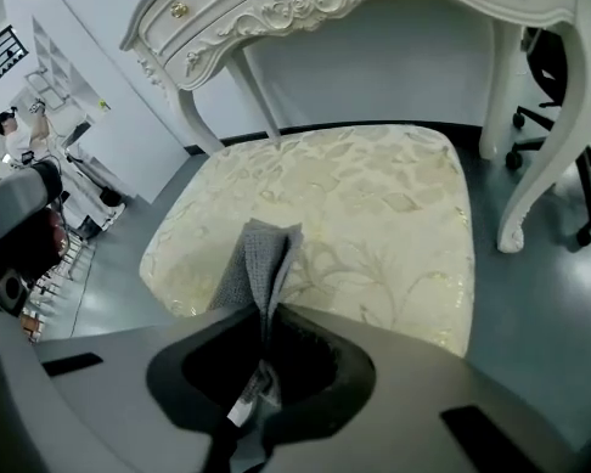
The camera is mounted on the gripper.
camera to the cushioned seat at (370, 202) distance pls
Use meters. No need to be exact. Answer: 0.12 m
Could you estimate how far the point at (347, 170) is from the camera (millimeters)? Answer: 144 mm
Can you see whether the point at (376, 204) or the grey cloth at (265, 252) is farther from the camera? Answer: The point at (376, 204)
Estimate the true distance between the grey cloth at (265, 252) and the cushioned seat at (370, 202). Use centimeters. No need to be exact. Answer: 8 cm
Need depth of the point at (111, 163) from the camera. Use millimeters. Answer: 869 mm
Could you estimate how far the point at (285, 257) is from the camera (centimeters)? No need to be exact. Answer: 10 cm
